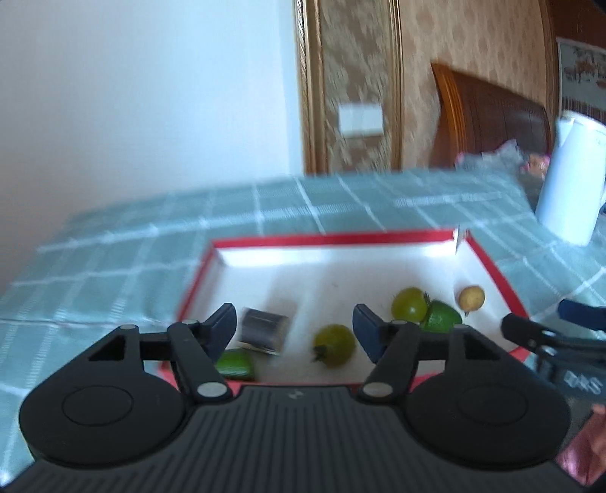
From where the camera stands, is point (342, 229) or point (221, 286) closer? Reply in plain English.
Depth-wise, of point (342, 229) and point (221, 286), the nearer is point (221, 286).

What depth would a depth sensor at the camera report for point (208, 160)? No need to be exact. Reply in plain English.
As far as I can tell, point (208, 160) is 30 in from the camera.

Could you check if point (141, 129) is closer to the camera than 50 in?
yes

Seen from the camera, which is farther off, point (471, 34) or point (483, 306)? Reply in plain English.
Between point (471, 34) and point (483, 306), the object deeper in the scene is point (471, 34).

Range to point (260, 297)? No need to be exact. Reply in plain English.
Relative to the camera, point (260, 297) sits at a depth of 11 in.

